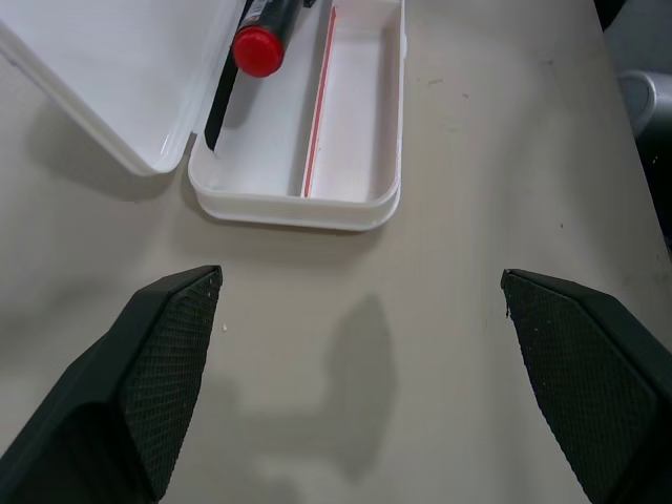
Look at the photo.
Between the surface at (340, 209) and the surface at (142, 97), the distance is 8.4 cm.
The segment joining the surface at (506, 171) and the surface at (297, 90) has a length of 10.3 cm.
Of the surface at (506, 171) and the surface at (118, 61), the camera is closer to the surface at (118, 61).
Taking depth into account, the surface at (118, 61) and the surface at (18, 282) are 9.0 cm apart.
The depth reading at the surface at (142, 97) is 15.1 cm.
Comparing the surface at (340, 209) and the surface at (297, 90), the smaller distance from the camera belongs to the surface at (340, 209).
